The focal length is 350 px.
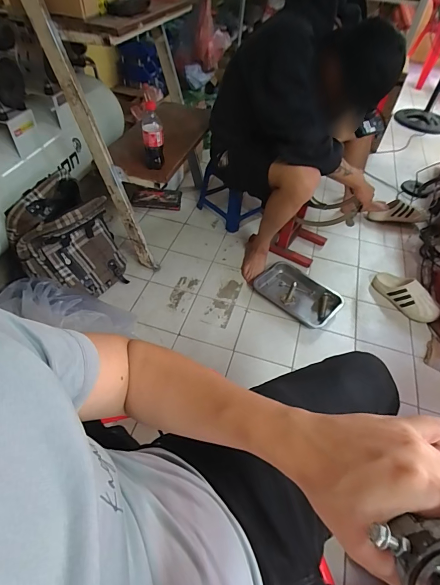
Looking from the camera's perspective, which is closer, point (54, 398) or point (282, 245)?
point (54, 398)

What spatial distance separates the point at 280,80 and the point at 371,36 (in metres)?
0.224

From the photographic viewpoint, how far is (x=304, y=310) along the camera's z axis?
128.4 centimetres

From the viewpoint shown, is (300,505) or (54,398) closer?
(54,398)

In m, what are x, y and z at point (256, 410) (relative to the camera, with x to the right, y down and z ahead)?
(0.029, 0.097, 0.284)

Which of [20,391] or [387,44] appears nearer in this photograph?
[20,391]

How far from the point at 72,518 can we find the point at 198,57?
6.976 feet

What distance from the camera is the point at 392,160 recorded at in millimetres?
2083

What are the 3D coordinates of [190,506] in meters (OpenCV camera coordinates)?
(-0.028, 0.199, 0.322)

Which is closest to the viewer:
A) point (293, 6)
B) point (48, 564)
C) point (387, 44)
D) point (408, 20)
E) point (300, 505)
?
point (48, 564)

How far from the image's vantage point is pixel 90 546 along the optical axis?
18.7 cm

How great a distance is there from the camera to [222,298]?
1295 mm

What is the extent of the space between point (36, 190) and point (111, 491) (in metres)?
0.976

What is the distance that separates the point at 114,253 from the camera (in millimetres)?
1217

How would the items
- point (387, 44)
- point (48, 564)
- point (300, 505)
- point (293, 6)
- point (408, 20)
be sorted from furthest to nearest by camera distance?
point (408, 20), point (293, 6), point (387, 44), point (300, 505), point (48, 564)

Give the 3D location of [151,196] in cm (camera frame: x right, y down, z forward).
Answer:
(-30.8, -43.6, 157.1)

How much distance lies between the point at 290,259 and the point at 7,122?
105.9 cm

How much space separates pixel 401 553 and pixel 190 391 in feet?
0.624

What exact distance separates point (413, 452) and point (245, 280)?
1.160 meters

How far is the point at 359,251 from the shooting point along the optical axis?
1521 mm

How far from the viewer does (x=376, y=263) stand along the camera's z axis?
1477mm

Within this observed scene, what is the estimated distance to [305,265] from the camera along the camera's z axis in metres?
1.440

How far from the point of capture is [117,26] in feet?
2.600
